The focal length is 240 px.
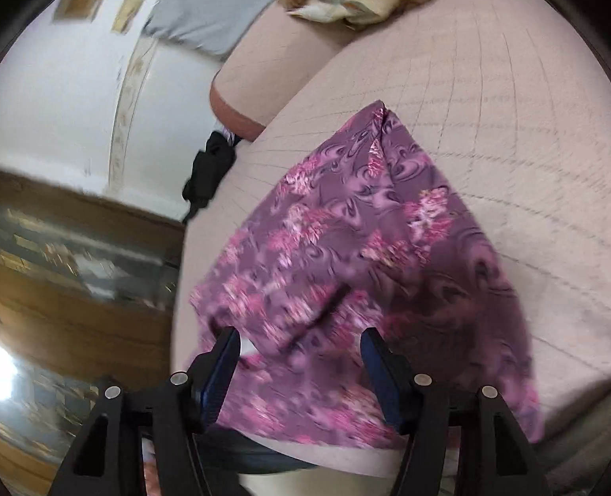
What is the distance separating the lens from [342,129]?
0.860 ft

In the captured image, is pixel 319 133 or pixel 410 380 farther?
pixel 319 133

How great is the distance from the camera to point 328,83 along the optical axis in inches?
16.46

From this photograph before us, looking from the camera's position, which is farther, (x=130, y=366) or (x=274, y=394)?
(x=130, y=366)

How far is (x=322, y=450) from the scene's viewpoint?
175 millimetres

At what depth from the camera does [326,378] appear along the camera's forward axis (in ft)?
0.615

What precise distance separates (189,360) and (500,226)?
2.262 feet

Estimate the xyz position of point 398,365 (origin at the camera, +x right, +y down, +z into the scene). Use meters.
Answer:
(0.036, 0.044, 0.079)

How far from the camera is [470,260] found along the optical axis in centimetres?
12.4

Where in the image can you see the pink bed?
[522,113]

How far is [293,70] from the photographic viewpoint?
511mm

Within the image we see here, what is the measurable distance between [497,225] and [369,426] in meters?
0.176

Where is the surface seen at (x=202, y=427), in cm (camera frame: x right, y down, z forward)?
(-2.9, 5.0, 5.0)

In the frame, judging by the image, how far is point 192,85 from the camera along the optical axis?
2.441 feet

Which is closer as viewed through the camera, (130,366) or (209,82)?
(209,82)

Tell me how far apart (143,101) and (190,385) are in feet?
3.889

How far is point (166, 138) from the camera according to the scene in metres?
0.946

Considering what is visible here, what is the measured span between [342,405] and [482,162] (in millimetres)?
227
